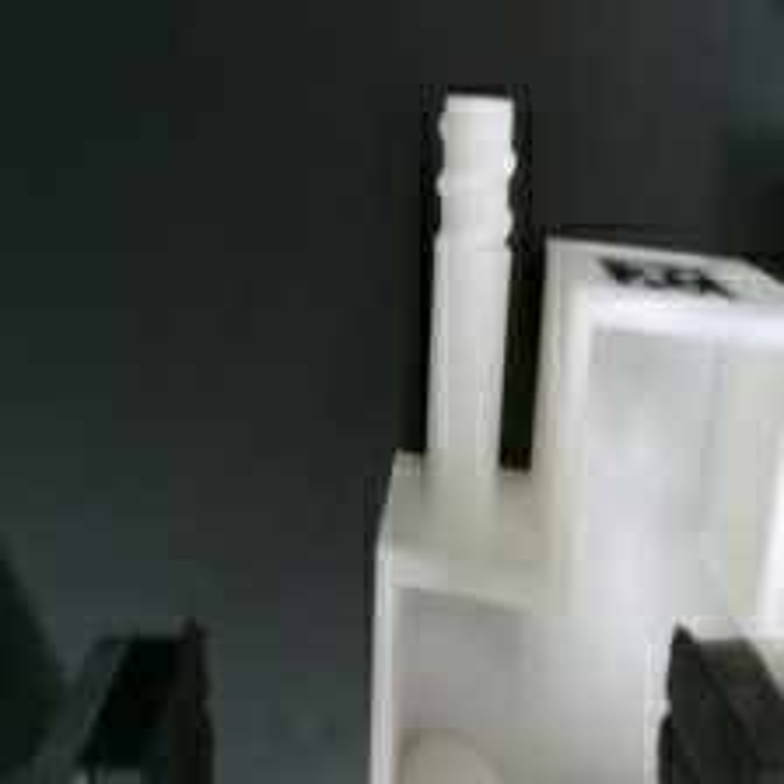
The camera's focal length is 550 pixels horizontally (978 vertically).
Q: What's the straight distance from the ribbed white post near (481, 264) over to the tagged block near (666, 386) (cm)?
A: 4.8 centimeters
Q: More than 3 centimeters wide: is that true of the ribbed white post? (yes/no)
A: No
